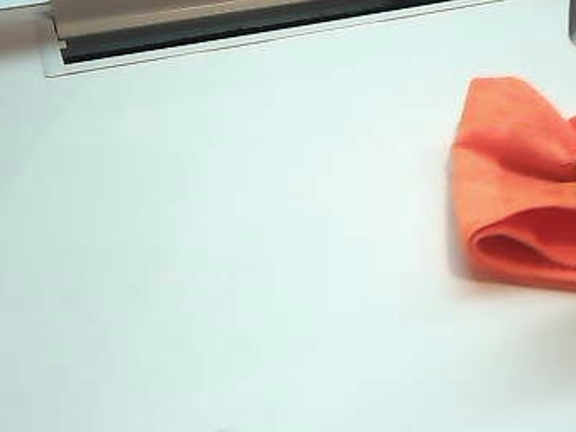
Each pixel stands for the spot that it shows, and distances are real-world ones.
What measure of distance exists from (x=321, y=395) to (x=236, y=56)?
1.084 feet

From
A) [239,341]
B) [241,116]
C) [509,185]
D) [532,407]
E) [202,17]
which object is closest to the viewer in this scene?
[532,407]

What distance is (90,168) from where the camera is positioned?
45.6 cm

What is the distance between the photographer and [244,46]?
1.920 feet

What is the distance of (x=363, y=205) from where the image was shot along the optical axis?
0.404m

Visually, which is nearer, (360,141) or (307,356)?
(307,356)

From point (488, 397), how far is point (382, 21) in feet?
1.285

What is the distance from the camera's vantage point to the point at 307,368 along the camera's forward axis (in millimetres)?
315

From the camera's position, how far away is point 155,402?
31.0 centimetres

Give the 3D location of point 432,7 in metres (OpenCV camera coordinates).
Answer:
(0.121, -0.176, 0.632)

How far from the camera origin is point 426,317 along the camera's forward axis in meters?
0.332

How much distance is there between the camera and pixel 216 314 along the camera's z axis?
347 millimetres

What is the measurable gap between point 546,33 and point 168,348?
399mm

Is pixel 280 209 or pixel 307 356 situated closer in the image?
pixel 307 356

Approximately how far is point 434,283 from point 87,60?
34.6cm

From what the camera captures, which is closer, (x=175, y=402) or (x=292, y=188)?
(x=175, y=402)

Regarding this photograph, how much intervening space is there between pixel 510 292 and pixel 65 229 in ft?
0.734

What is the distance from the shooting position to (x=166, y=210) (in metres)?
0.414

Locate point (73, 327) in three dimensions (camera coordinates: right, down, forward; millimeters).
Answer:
(-90, 47, 348)

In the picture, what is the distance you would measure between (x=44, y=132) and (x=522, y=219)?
30.0 centimetres

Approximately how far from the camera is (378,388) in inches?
11.93

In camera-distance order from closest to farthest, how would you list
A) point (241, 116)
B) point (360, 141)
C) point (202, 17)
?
point (360, 141)
point (241, 116)
point (202, 17)

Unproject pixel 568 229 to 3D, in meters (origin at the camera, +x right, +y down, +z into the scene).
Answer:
(0.130, 0.007, 0.345)
